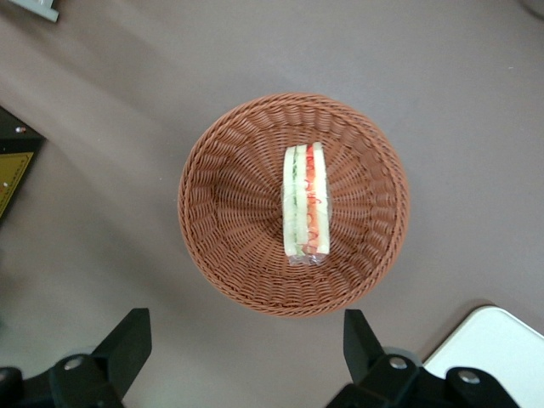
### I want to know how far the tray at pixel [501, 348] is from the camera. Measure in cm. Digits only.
49.8

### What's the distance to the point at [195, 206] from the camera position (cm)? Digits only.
44.2

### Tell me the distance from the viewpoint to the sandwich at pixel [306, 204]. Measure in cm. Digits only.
37.3

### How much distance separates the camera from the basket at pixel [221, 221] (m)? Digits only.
0.475

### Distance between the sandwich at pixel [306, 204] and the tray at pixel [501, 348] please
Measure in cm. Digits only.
39.8

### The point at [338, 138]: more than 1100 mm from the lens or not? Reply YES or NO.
NO

